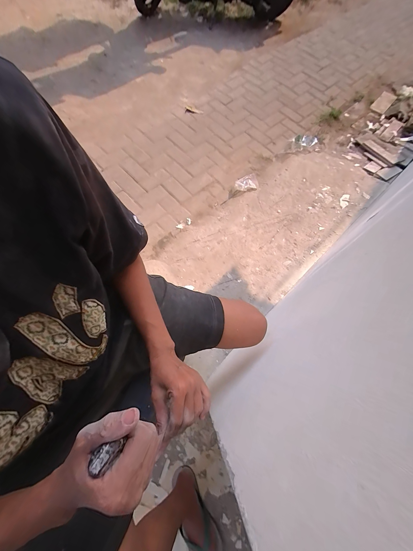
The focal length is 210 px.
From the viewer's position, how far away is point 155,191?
52.30 inches

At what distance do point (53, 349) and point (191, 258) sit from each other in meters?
0.936

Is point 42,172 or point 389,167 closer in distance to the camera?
point 42,172

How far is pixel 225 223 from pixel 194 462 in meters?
1.131

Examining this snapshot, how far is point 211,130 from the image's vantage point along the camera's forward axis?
1586mm

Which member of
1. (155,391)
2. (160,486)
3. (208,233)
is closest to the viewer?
(155,391)

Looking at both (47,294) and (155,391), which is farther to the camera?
(155,391)

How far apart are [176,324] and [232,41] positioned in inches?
110.27

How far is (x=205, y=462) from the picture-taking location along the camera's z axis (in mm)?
744

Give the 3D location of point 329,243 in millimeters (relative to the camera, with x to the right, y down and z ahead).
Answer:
(724, -188, 1210)

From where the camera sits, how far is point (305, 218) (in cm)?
128.3

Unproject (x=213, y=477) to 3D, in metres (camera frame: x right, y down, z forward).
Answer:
(0.023, 0.714, 0.726)

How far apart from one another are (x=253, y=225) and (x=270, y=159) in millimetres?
663

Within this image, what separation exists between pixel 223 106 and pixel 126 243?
6.599 feet

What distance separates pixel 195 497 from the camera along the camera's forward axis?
2.147 feet

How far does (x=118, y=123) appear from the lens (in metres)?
1.656

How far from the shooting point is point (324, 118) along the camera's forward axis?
1779 millimetres

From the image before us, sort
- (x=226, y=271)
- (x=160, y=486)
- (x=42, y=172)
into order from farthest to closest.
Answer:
(x=226, y=271), (x=160, y=486), (x=42, y=172)

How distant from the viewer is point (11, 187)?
155mm

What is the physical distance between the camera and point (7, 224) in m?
0.164

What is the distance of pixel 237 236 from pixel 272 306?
445 millimetres

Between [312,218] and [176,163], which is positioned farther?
[176,163]

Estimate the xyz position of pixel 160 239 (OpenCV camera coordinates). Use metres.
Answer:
(-0.269, -0.210, 1.197)
